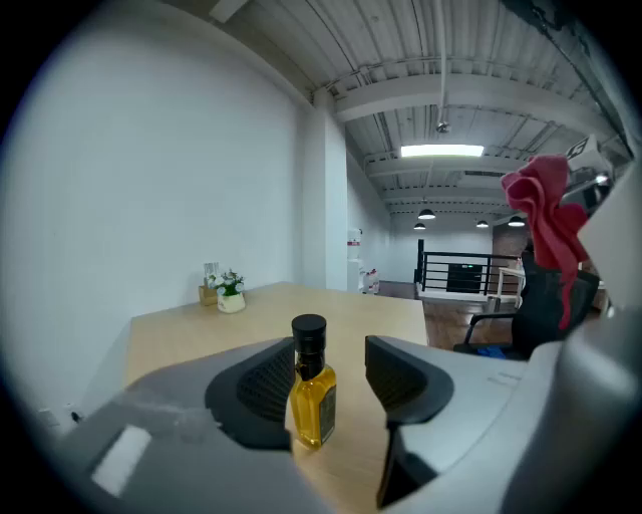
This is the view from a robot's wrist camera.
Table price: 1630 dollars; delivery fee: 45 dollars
Question: Estimate depth: the spot at (x=431, y=213). A rough figure will do.
Answer: 3.3 m.

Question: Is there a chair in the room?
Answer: Yes, a black one.

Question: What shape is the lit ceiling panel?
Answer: The lit ceiling panel is a long rectangle.

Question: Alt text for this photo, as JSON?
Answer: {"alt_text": "A gripper reaching toward a bottle of yellow liquid on a light wooden table, with a small potted plant by a white wall"}

Question: From the camera, how far is the spot at (x=305, y=224)? A rough figure will do.
Answer: 1.4 m.

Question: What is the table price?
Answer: The table price is 1630 dollars.

